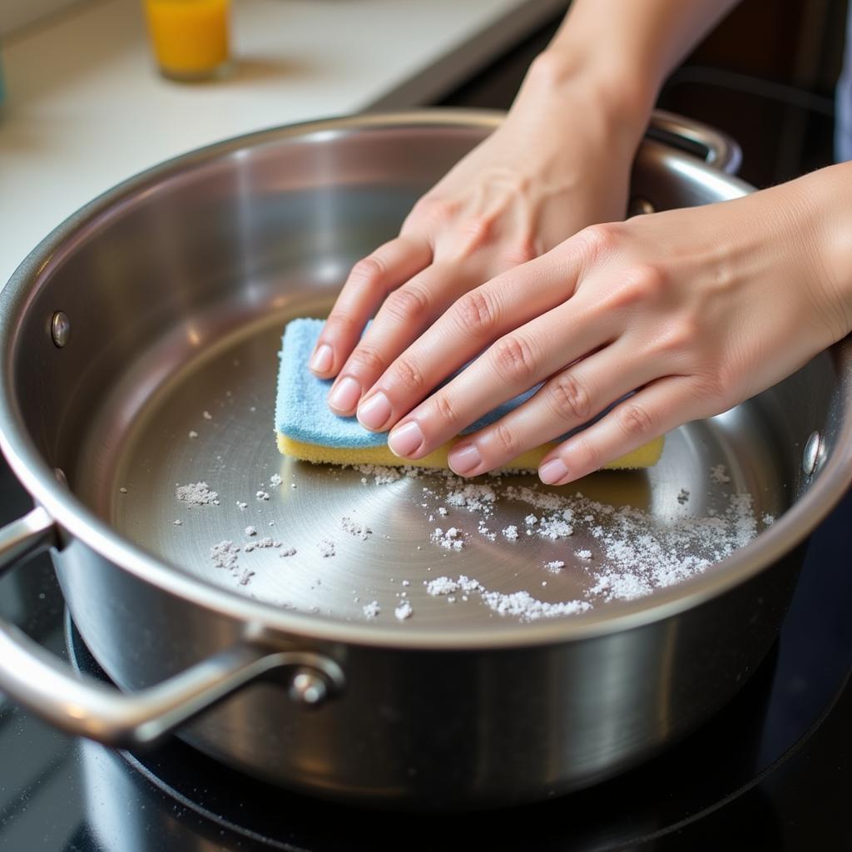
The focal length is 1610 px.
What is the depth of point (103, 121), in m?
0.631
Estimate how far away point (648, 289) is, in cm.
45.6
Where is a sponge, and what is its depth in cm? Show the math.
Location: (357, 441)
Edges: (275, 400), (650, 465)
Size in the image = sqrt((650 - 275)^2 + (465 - 400)^2) = 381 px
Physical size ≈ 11.6 cm
Distance from the camera = focal length * physical size / size in the image = 1610 * 11.6 / 381 = 49.0 cm
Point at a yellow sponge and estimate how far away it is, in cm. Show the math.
Location: (438, 456)
Edges: (278, 446), (660, 456)
Size in the image = sqrt((660 - 278)^2 + (456 - 446)^2) = 382 px
Physical size ≈ 11.6 cm
Distance from the camera = focal length * physical size / size in the image = 1610 * 11.6 / 382 = 48.9 cm
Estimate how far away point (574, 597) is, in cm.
45.4
